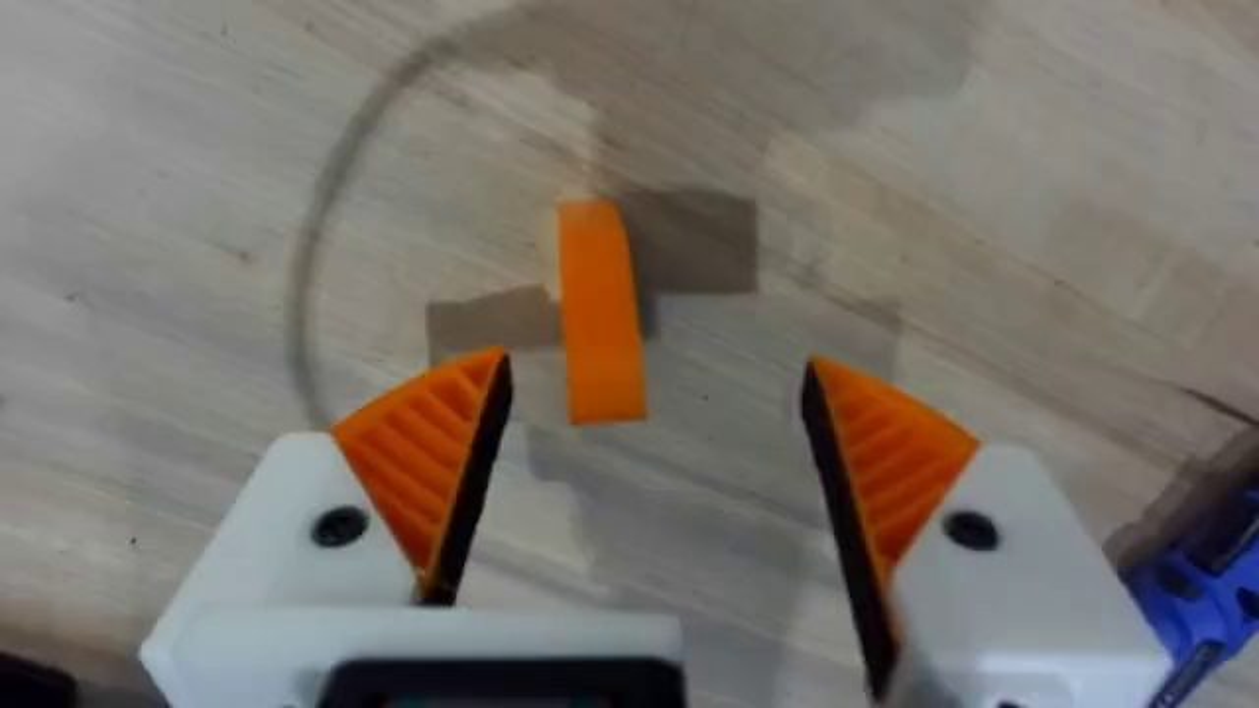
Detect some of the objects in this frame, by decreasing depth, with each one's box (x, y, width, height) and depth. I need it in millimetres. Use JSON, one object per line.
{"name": "blue plastic object", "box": [1123, 488, 136, 220], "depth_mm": 291}
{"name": "orange block", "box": [559, 203, 86, 222], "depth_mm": 181}

